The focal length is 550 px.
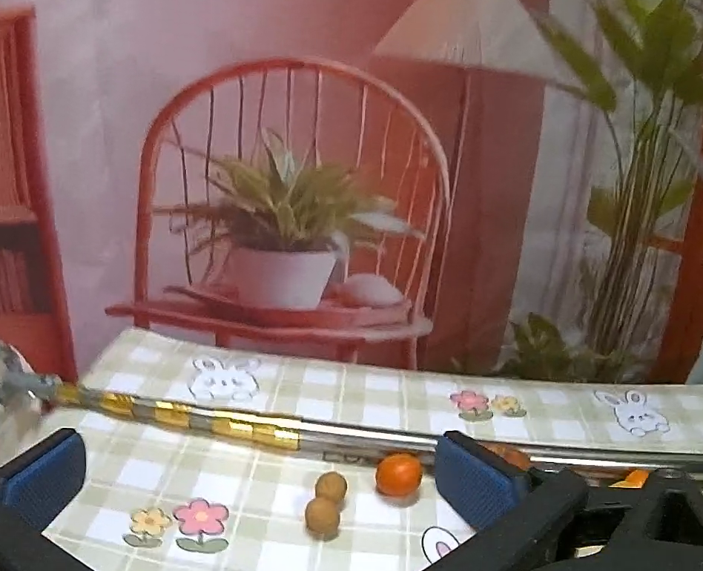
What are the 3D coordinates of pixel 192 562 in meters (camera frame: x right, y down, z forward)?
(-0.105, 0.194, 0.341)

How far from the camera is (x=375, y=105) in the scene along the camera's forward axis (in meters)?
0.643

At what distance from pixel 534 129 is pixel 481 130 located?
0.237ft

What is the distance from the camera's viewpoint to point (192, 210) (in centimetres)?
68.4

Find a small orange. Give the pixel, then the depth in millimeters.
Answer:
[398, 475], 414 millimeters

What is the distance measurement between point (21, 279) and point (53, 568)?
2.532 ft

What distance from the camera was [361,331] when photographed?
0.771 meters

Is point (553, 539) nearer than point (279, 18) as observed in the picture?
Yes

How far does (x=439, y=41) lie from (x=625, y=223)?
14.17 inches

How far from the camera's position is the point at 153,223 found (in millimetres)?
687

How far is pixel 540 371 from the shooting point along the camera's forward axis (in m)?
0.810

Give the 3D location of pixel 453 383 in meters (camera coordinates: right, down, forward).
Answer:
(0.112, 0.104, 0.590)

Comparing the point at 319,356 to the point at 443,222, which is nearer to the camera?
the point at 443,222

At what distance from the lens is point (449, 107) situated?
64.7 cm

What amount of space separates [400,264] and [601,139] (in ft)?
1.067

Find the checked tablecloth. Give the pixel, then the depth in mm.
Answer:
[150, 469], 418 mm

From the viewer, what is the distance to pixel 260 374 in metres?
0.568

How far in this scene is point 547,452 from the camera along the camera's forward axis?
0.448 meters

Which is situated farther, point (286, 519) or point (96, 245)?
point (96, 245)
